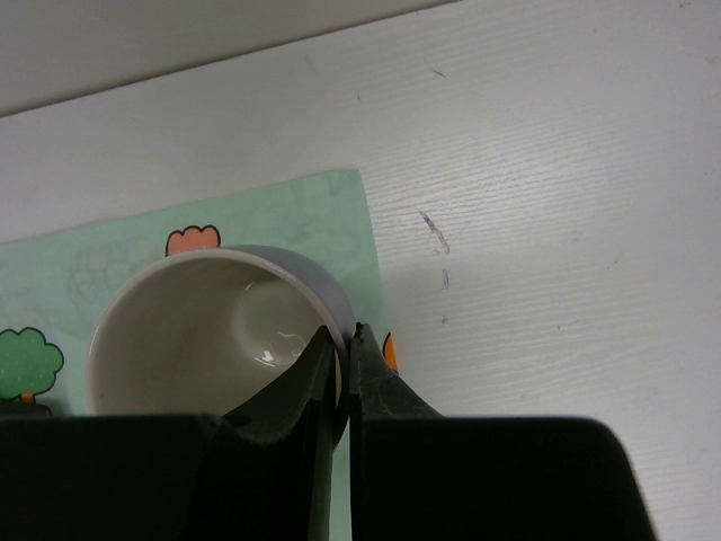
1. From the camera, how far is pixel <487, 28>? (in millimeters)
239 millimeters.
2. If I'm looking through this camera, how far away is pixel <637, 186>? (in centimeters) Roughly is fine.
23 centimeters.
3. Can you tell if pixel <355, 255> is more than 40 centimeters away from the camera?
No.
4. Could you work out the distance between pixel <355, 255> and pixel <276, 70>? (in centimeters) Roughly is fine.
11 centimeters.
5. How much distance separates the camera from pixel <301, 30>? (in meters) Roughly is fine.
0.25 meters.
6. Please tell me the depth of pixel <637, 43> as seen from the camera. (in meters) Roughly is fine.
0.23 meters.
